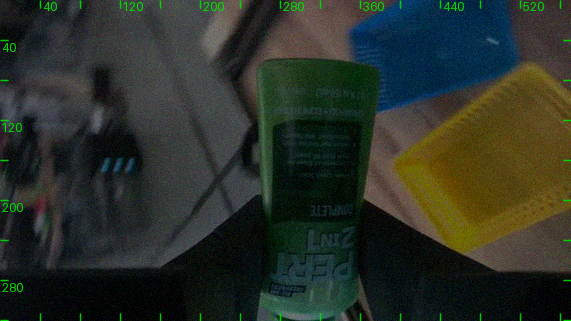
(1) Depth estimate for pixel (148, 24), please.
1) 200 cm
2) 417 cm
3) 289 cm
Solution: 3
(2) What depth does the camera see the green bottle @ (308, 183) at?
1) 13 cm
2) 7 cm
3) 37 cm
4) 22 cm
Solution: 2
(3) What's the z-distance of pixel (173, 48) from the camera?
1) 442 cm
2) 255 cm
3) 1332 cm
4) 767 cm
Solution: 2
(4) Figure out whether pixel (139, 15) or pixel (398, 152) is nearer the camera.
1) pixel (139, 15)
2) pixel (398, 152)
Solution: 2
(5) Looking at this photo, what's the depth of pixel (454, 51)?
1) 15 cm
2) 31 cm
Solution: 2
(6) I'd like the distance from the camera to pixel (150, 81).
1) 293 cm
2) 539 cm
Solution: 1
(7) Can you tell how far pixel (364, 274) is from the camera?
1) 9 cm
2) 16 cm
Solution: 1
